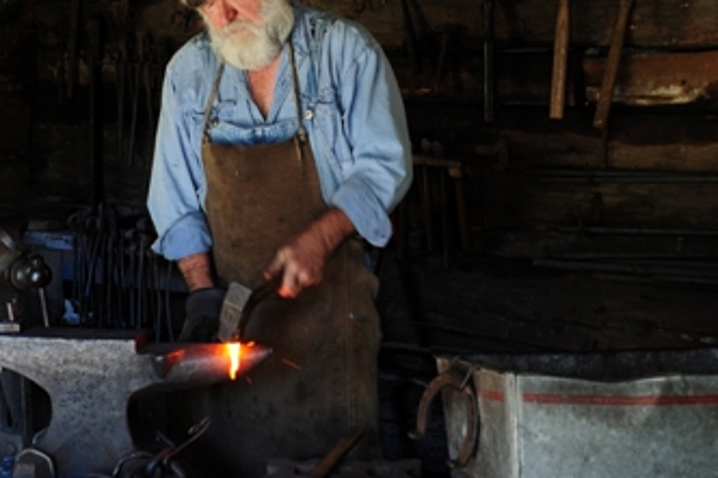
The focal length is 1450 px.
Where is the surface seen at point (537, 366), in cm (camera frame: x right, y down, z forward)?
(40, 29, 329)

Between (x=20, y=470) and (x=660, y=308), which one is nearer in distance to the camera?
(x=20, y=470)

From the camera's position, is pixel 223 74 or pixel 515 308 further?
pixel 515 308

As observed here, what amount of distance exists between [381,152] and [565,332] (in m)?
1.87

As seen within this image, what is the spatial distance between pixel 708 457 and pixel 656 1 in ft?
7.63

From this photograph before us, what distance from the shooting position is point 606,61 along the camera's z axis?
4.90 metres

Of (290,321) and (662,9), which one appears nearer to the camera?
(290,321)

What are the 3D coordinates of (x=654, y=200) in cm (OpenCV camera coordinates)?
(97, -13, 487)

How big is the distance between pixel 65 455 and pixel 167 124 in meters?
0.92

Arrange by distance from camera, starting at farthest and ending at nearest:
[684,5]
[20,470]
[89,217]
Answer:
1. [89,217]
2. [684,5]
3. [20,470]

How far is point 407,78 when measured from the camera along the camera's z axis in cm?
541

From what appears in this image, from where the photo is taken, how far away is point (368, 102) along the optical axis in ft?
11.3

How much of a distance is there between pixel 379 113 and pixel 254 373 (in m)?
0.78

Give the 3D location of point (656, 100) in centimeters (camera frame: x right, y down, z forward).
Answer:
(97, -46, 483)

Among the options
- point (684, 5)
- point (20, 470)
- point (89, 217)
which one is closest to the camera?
point (20, 470)

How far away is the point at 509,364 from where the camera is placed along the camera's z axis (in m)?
3.21

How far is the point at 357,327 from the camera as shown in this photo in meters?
3.69

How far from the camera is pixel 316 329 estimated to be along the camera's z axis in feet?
12.1

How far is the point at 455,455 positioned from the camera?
120 inches

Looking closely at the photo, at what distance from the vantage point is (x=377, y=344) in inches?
146

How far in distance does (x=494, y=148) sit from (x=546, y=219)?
0.31 metres

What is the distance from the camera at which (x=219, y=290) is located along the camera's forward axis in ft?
11.7

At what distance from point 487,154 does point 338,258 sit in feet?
5.41
